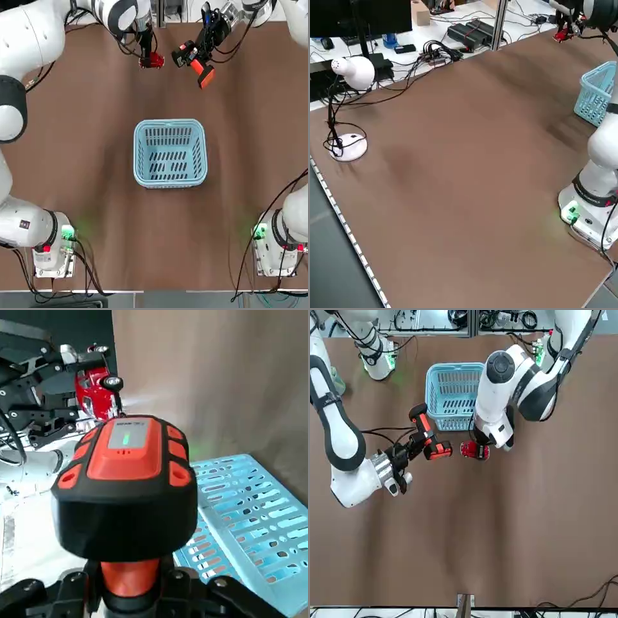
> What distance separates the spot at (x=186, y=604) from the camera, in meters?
0.082 m
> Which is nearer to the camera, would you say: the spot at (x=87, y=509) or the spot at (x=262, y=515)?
The spot at (x=87, y=509)
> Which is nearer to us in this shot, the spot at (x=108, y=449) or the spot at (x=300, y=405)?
The spot at (x=108, y=449)
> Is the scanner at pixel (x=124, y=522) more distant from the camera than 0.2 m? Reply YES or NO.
NO
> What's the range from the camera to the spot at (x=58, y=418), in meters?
0.330 m
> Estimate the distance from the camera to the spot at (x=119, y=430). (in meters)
0.138 m
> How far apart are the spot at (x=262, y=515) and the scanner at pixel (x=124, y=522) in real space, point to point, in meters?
0.298 m
